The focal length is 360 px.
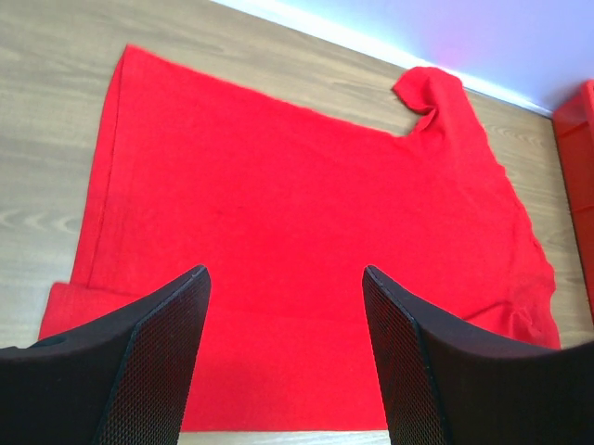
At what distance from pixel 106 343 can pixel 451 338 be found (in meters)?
0.07

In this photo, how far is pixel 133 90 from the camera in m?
0.38

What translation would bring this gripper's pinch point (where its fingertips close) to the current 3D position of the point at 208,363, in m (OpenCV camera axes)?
(-0.078, 0.108, 0.184)

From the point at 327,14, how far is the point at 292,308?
40.9 centimetres

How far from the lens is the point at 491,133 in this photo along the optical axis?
0.59 m

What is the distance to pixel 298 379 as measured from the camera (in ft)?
1.18

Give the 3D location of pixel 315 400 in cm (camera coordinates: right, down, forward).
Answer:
(1.6, 17.4, 36.1)

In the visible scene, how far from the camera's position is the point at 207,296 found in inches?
5.71

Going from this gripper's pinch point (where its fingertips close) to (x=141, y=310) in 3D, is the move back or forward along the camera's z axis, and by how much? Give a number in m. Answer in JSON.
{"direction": "back", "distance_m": 0.054}

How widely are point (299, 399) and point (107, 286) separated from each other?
21.0cm

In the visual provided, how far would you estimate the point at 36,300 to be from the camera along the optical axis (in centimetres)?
30.3

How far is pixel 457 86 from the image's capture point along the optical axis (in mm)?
573

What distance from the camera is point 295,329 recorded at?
1.232 feet

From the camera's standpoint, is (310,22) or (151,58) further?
(310,22)

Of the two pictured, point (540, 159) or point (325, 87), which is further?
point (540, 159)

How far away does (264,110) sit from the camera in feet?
1.44

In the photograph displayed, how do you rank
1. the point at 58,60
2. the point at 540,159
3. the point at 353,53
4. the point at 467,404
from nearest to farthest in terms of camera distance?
the point at 467,404
the point at 58,60
the point at 353,53
the point at 540,159

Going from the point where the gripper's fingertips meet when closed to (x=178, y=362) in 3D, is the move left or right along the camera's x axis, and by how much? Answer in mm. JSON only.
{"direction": "left", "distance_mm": 31}

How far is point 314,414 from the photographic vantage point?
357 millimetres

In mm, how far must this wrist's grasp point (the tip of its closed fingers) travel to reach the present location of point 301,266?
252

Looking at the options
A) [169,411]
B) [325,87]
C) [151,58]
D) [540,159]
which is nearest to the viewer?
[169,411]

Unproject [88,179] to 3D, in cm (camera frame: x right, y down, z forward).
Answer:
(-20.1, -4.5, 34.4)

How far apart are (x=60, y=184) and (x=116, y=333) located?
0.32 m

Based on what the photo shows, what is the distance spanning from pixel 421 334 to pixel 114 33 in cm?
45.6

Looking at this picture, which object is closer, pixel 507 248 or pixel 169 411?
pixel 169 411

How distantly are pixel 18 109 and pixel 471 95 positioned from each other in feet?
2.03

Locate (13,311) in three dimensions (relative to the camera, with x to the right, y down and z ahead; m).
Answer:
(-0.235, 0.070, 0.295)
